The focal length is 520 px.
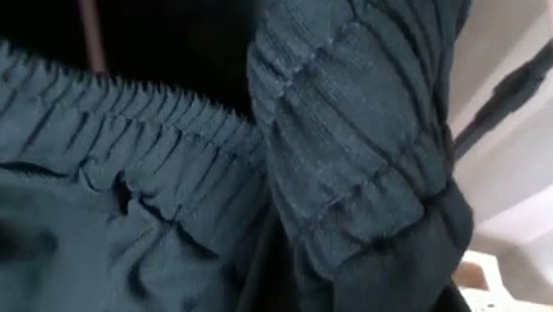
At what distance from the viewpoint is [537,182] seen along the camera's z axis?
0.951m

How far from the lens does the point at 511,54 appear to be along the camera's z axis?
82.8cm

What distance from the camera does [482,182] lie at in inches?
42.04

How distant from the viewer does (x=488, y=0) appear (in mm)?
801

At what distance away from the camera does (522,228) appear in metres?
1.063

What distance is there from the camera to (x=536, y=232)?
1037mm

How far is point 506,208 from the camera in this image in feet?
3.489

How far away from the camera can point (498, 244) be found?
115.9cm
